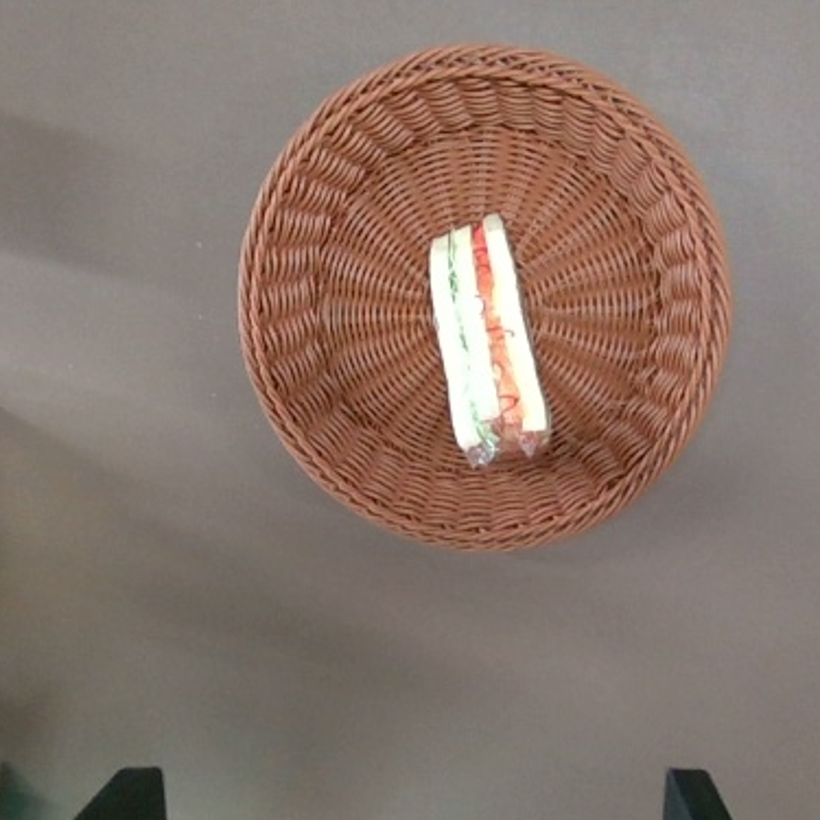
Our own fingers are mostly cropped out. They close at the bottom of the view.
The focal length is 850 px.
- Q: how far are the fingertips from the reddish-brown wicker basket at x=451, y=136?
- 449 millimeters
